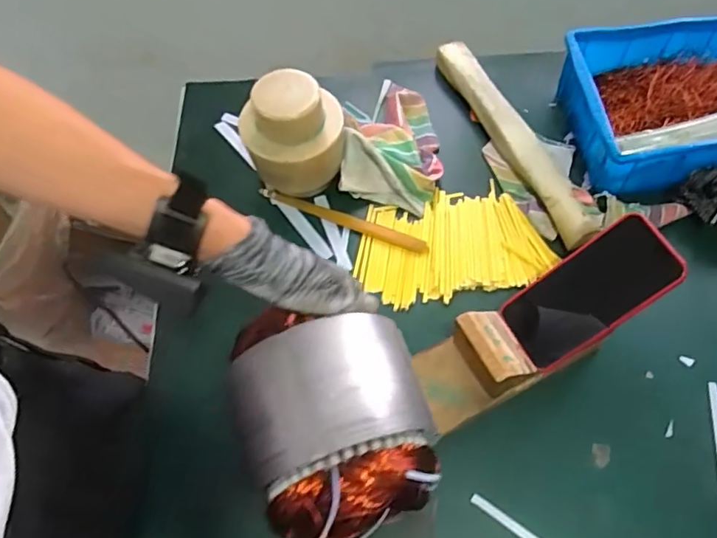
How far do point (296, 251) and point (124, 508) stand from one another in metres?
0.245

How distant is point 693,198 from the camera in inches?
25.17

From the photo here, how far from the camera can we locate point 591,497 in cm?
50.2

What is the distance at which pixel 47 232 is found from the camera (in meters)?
1.076

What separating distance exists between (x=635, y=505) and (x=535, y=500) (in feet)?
0.297

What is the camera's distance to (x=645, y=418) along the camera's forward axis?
537 mm

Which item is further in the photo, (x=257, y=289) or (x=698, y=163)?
(x=698, y=163)

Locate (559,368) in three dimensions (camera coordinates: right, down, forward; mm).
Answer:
(196, 97, 541)

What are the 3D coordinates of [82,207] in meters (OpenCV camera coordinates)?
(-0.183, -0.040, 0.399)

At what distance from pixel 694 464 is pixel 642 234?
0.800 ft

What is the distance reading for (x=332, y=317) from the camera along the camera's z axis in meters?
0.438

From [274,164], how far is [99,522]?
1.206ft

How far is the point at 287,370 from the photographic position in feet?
1.378

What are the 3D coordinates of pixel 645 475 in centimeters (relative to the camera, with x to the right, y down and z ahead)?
(26.8, 19.3, 51.0)

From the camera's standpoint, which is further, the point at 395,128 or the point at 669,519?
the point at 395,128

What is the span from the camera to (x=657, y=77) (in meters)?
0.678

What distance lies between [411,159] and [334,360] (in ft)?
1.069

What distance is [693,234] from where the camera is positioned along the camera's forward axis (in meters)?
0.639

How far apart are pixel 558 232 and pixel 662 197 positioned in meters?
0.141

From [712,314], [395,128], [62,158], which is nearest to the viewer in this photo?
[62,158]

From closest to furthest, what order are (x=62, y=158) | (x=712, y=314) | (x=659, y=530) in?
(x=62, y=158), (x=659, y=530), (x=712, y=314)

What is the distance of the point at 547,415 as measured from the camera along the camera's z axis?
53.9cm

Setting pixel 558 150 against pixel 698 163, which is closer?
pixel 698 163
